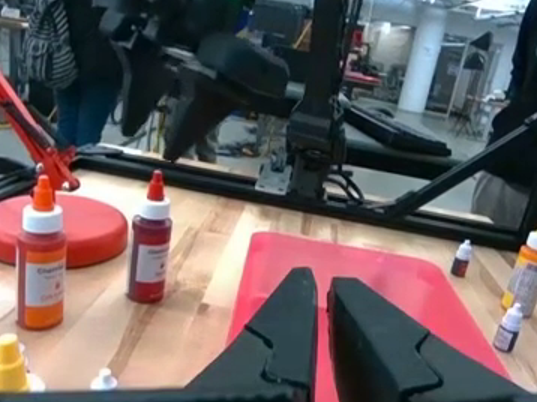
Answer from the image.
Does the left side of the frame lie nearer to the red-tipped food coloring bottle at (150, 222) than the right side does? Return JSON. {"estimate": "yes"}
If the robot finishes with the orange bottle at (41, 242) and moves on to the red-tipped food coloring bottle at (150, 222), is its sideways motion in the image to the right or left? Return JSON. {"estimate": "right"}
